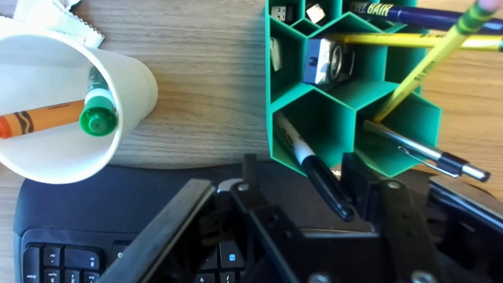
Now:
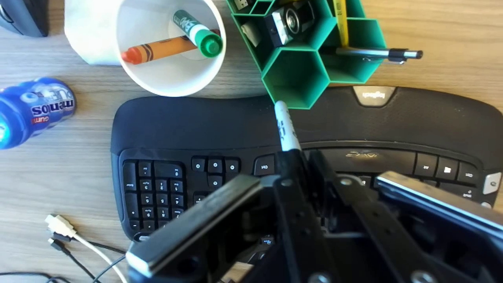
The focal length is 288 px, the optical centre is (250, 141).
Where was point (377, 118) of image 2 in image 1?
hidden
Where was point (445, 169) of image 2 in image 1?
hidden
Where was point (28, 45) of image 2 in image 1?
out of view
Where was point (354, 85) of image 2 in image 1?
hidden
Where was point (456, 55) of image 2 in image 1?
hidden
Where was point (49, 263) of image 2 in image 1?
out of view
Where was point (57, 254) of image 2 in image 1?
out of view
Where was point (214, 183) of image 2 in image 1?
hidden
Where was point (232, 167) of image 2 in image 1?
hidden
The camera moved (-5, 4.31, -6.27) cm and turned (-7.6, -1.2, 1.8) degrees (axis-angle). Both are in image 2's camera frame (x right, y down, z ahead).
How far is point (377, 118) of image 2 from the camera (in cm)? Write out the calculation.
Same point in image 1: hidden, so can't triangulate
Estimated depth ≈ 32.7 cm
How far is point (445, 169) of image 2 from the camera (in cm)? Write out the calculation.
Same point in image 1: hidden, so can't triangulate
Estimated depth ≈ 33.1 cm
